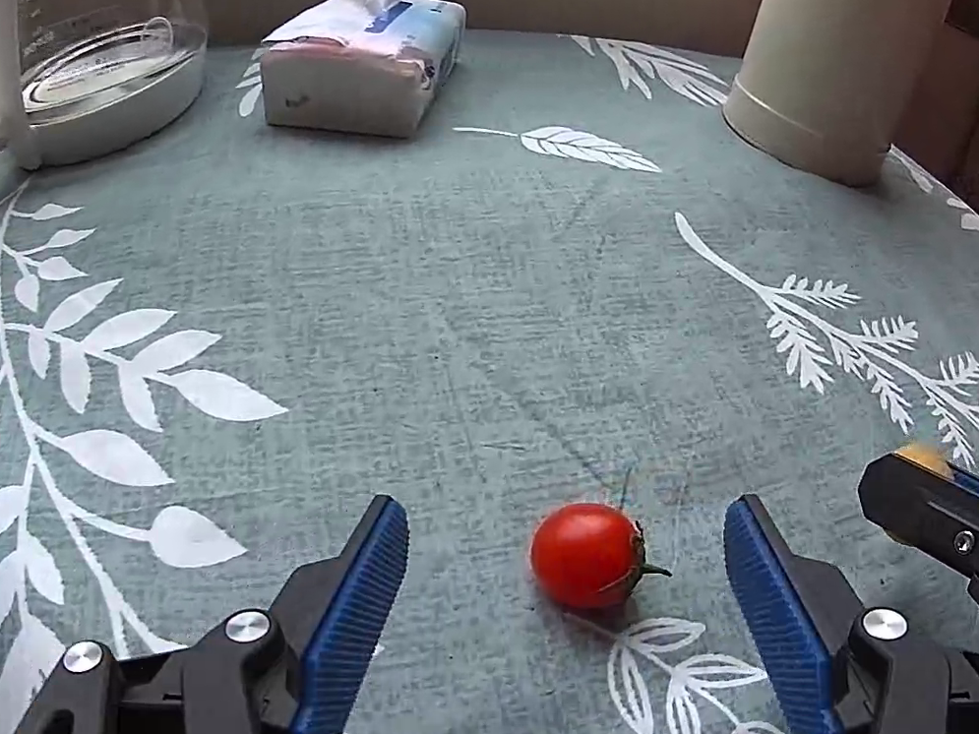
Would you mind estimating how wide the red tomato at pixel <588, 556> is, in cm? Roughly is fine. ~3 centimeters
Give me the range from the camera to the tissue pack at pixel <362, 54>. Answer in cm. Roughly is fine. ~27 centimeters
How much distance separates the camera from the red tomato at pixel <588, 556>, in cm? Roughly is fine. ~14 centimeters
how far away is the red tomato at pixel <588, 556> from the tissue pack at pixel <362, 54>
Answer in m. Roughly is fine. ~0.27 meters
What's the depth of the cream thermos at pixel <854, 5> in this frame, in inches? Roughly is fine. ~12 inches
